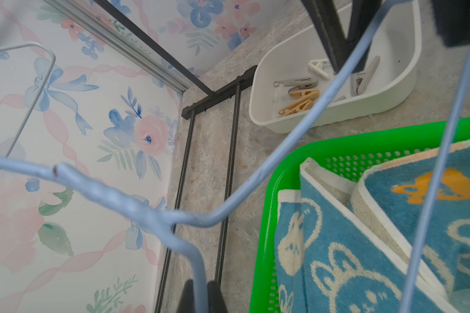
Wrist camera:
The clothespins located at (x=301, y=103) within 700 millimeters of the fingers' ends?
Yes.
